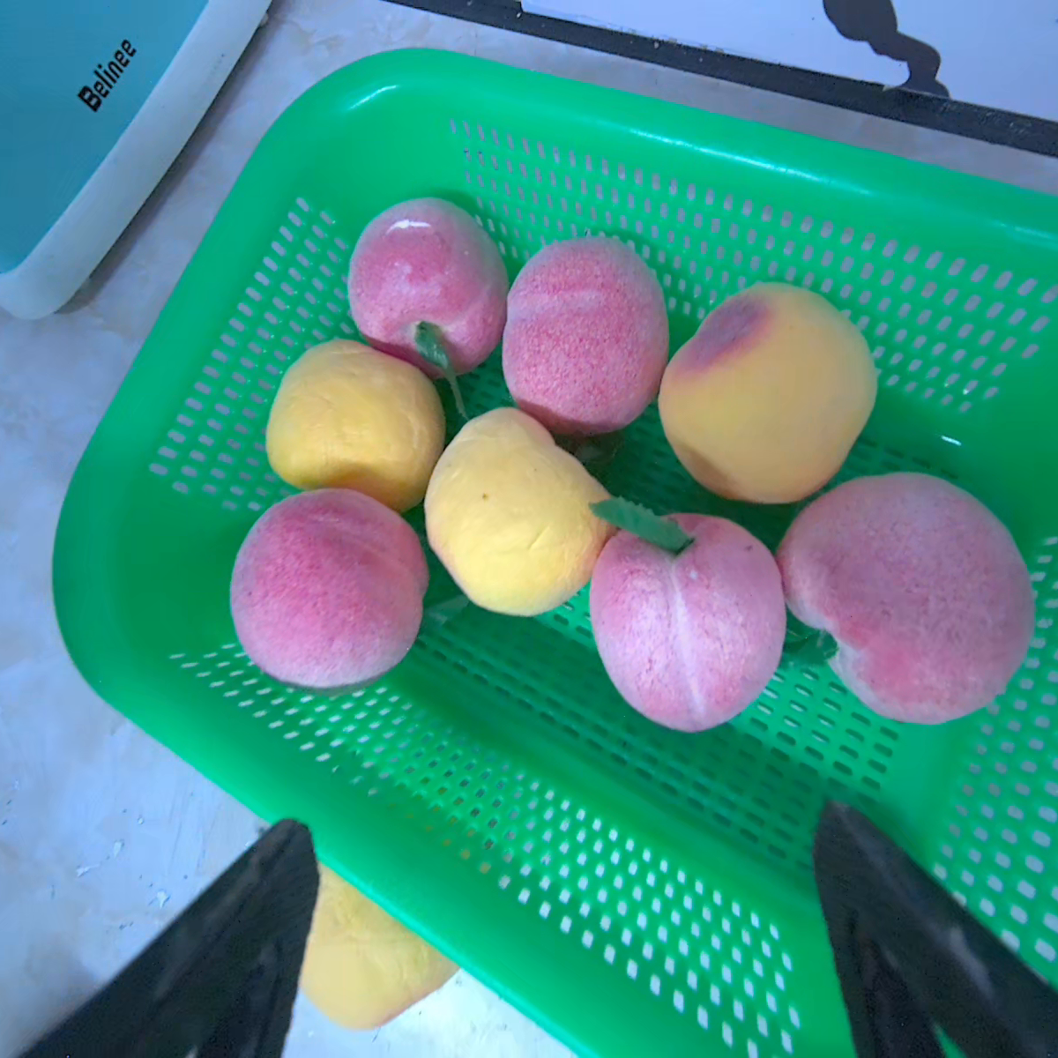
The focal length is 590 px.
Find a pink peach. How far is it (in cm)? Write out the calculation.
Pixel: (332, 570)
Opposite edges: (233, 572), (422, 605)
Apparent size = √((422 - 233)² + (605 - 572)²) = 192 px
Physical size ≈ 6.8 cm
Distance from the camera = focal length × physical size / apparent size = 590 × 6.8 / 192 = 20.9 cm
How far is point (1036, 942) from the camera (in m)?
0.170
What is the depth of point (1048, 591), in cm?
22.1
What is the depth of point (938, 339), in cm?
22.4
